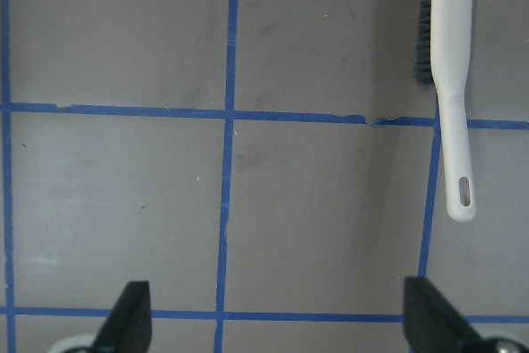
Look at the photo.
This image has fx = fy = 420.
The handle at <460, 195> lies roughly 12.8 in from the fingertips.
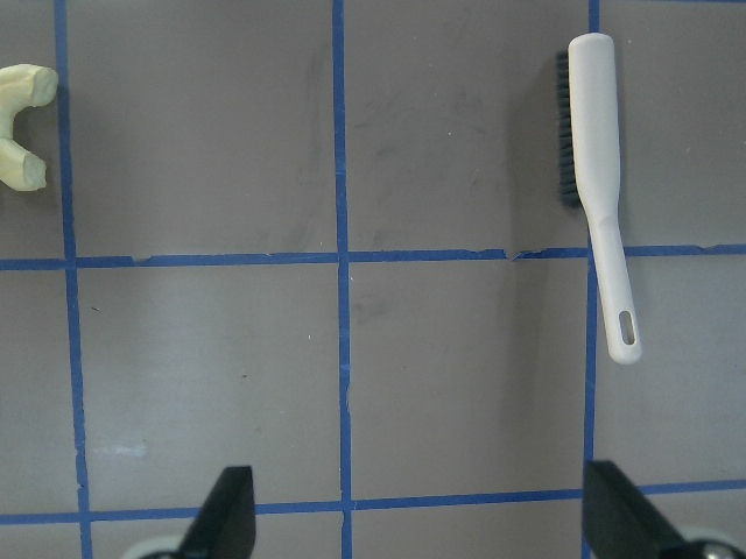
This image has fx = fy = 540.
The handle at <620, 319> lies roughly 14.1 in from the fingertips.
